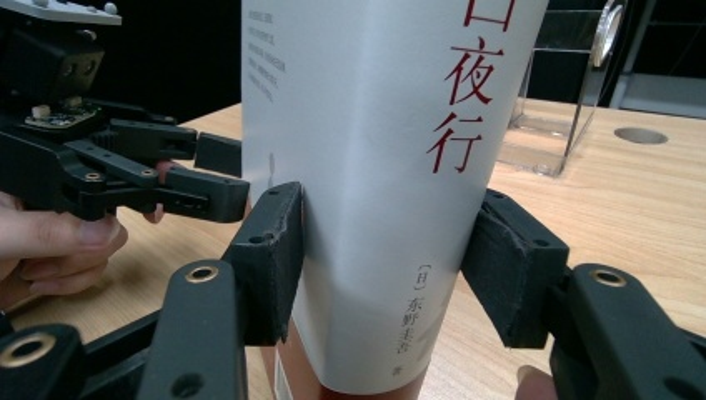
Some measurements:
camera to the book at (370,165) distance pls
Answer in a sentence.
The book at (370,165) lies at roughly 7.0cm from the camera.
Give an estimate of the distance between the book at (370,165) and the spot at (596,117). Tell me briefly.
Straight-line distance, the book at (370,165) to the spot at (596,117): 50.9cm.
Which one is closer up, the spot at (630,80) or the spot at (200,107)? Answer in a sentence.
Comparing the spot at (630,80) and the spot at (200,107), the smaller distance from the camera belongs to the spot at (200,107).
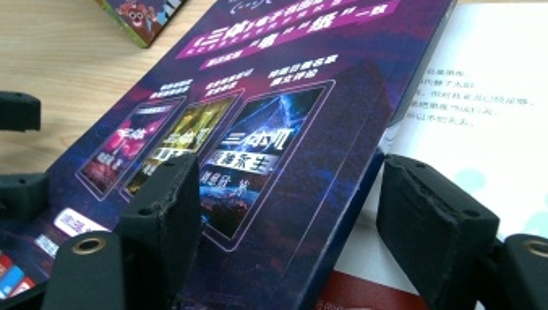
camera to the white sheet at (501,112) distance pls
Answer in a sentence.
The white sheet at (501,112) lies at roughly 12.5cm from the camera.
Give an estimate of the distance between the purple booklet at (258,120) and the white sheet at (501,112). Reply in plain English.
Straight-line distance, the purple booklet at (258,120) to the white sheet at (501,112): 8.5cm.
Which one is closer up, the purple booklet at (258,120) or the spot at (227,307)? Answer in a sentence.
Comparing the purple booklet at (258,120) and the spot at (227,307), the smaller distance from the camera belongs to the spot at (227,307).
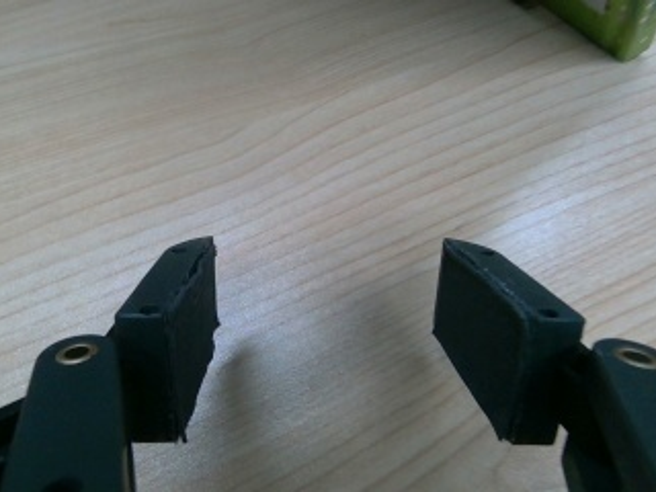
camera to the wooden table at (158,132) distance pls
Answer in a sentence.
The wooden table at (158,132) lies at roughly 15.8cm from the camera.
Give an estimate of the distance between the wooden table at (158,132) and the spot at (468,265). Reply in plain English.
Straight-line distance, the wooden table at (158,132) to the spot at (468,265): 12.3cm.
Which one is closer up, the spot at (80,318) or the spot at (468,265)? Answer in a sentence.
Comparing the spot at (80,318) and the spot at (468,265), the smaller distance from the camera belongs to the spot at (468,265).
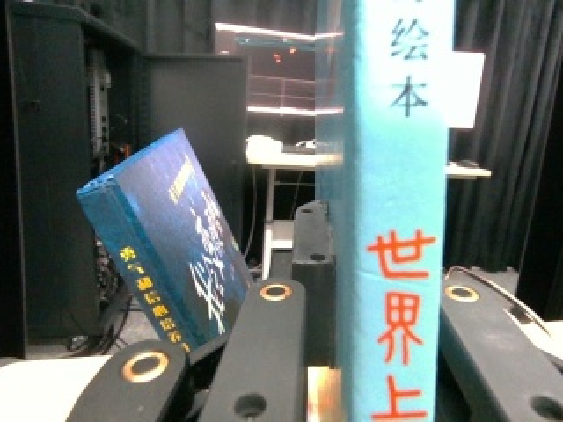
camera to the spot at (519,64) distance pls
Answer in a sentence.
The spot at (519,64) lies at roughly 215.5cm from the camera.
Give an estimate of the distance between the spot at (307,122) and the dark blue book at (169,238). Reply in plain English.
Straight-line distance, the spot at (307,122) to the dark blue book at (169,238): 175.7cm.
Which one is closer up, the dark blue book at (169,238) or the spot at (512,36)? Answer in a sentence.
Comparing the dark blue book at (169,238) and the spot at (512,36), the smaller distance from the camera belongs to the dark blue book at (169,238).
